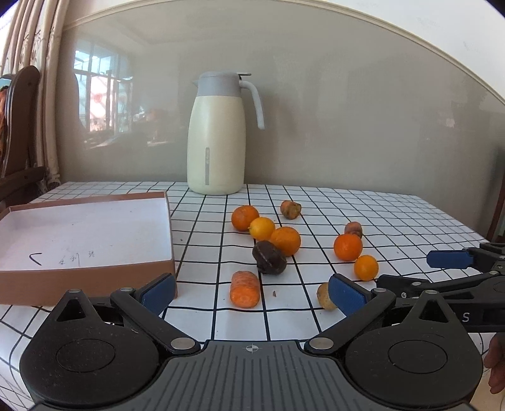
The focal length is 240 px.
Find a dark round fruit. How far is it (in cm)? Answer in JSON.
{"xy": [270, 260], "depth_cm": 25.0}
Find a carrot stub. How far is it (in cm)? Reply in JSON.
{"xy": [244, 287], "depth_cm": 20.8}
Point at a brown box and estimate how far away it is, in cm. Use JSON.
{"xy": [97, 246], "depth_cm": 27.7}
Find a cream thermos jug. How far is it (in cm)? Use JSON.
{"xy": [216, 133], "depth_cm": 45.8}
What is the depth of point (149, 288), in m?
0.10
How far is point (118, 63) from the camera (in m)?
0.48
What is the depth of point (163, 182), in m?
0.59
